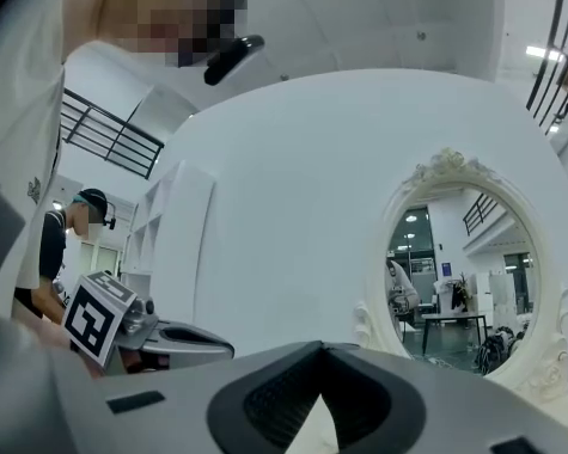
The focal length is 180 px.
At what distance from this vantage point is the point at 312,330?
0.520 metres

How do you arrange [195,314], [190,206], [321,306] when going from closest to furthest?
[321,306] → [195,314] → [190,206]

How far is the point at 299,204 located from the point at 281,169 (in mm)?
239

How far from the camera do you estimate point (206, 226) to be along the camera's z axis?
108.8cm

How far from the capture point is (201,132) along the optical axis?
1840 mm

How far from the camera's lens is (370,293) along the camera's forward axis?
16.37 inches

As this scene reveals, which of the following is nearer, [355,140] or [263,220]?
[355,140]

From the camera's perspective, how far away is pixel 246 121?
127.0cm

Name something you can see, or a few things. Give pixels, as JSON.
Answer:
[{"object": "oval mirror", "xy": [464, 271]}]

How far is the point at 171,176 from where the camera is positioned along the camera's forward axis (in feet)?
3.422

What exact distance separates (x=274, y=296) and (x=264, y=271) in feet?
0.364

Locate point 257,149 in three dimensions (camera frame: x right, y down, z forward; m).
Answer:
(-0.158, -0.441, 1.031)

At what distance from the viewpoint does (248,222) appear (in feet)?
2.830

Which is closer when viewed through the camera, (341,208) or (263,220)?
(341,208)

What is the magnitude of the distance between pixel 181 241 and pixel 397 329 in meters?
1.058

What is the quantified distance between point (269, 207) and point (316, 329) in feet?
1.744

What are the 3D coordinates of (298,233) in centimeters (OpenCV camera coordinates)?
(5.2, 2.4, 67.2)

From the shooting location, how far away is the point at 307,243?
2.085 feet
